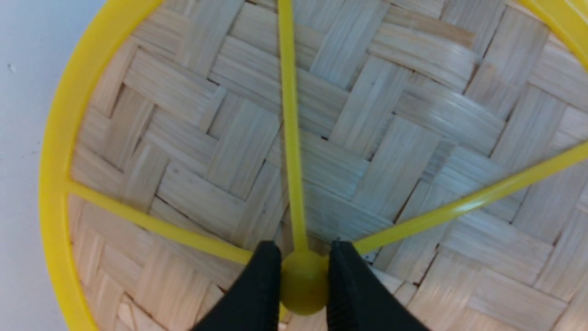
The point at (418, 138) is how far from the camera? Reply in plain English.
Approximately 119 millimetres.
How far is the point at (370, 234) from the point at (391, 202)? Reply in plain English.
It comes to 11 millimetres.
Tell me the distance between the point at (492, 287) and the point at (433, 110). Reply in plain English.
It comes to 54 millimetres.
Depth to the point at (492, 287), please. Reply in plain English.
121 millimetres, roughly.
